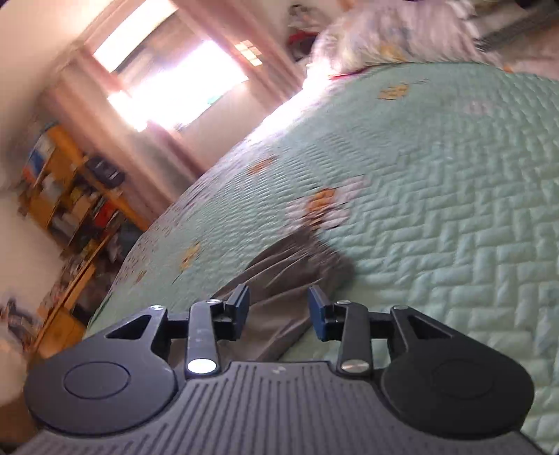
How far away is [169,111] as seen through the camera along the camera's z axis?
2235 mm

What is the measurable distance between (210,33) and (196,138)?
103.8 centimetres

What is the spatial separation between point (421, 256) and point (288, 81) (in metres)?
2.28

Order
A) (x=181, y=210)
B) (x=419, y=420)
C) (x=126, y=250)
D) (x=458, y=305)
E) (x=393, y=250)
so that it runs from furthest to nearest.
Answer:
(x=126, y=250) → (x=181, y=210) → (x=393, y=250) → (x=458, y=305) → (x=419, y=420)

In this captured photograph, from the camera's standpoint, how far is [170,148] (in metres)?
2.19

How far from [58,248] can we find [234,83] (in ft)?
8.18

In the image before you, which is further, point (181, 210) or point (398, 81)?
point (181, 210)

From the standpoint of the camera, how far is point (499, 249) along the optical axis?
120 millimetres

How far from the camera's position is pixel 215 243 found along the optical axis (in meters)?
0.48

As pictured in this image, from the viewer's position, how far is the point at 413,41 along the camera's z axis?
1.338ft

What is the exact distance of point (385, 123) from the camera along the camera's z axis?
0.35 m

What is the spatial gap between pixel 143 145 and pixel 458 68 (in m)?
2.45

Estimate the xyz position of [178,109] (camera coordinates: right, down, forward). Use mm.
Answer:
(-1039, -1219, 2342)

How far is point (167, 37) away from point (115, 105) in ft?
3.98

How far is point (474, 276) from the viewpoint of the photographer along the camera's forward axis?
123mm

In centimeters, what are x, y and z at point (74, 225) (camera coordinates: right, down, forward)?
(-202.6, -2.1, 199.2)

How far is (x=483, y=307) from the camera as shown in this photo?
10.7 centimetres

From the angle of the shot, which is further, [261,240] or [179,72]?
[179,72]

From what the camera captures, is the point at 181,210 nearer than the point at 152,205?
Yes

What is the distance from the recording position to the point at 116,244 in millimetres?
2174

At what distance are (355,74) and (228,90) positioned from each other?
171.0 centimetres

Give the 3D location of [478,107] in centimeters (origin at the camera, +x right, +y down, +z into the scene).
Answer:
(23.6, -14.3, 21.8)

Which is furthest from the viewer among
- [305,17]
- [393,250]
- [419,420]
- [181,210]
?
[305,17]
